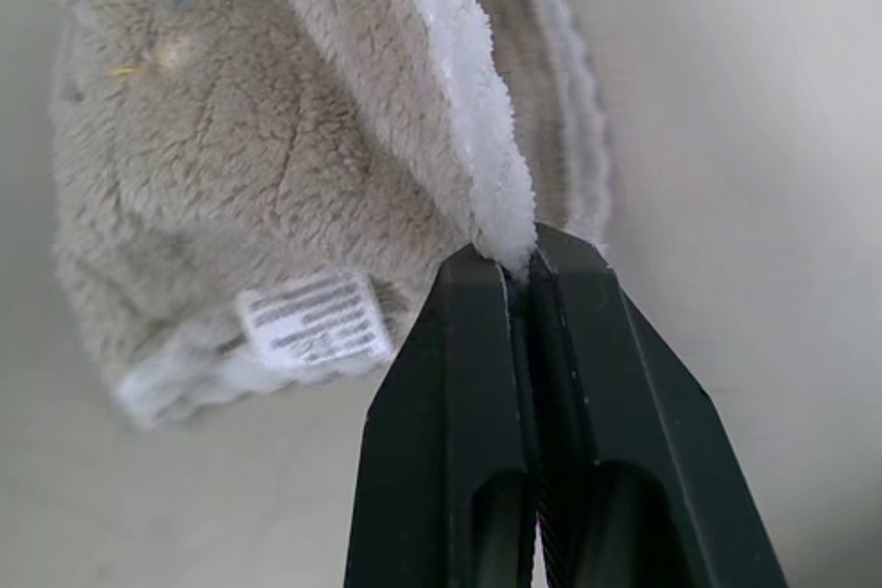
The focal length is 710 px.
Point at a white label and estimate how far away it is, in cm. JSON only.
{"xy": [319, 321], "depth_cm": 11.9}
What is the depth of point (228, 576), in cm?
12.8
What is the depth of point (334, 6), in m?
0.103
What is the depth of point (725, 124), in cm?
16.4
